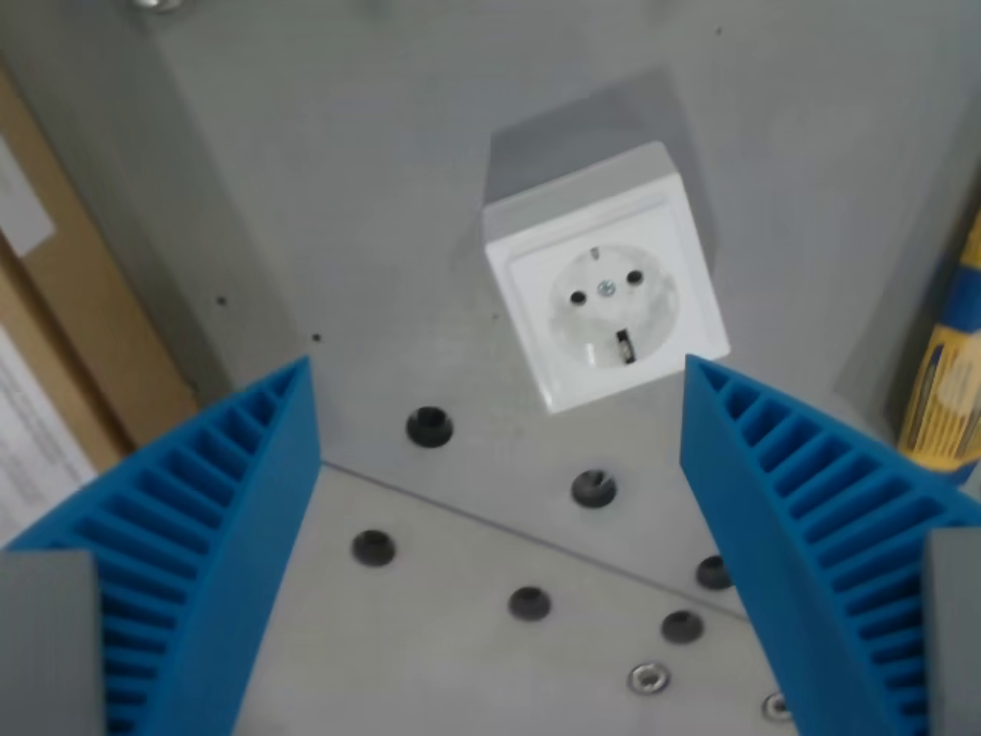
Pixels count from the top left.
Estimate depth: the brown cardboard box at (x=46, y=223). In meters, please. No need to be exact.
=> 0.29 meters from the camera.
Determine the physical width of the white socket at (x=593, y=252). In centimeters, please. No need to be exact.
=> 6 centimeters wide.
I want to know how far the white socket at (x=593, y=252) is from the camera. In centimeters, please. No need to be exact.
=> It's 28 centimeters away.
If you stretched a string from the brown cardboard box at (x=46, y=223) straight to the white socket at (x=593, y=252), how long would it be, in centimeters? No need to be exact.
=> Looks like 17 centimeters.
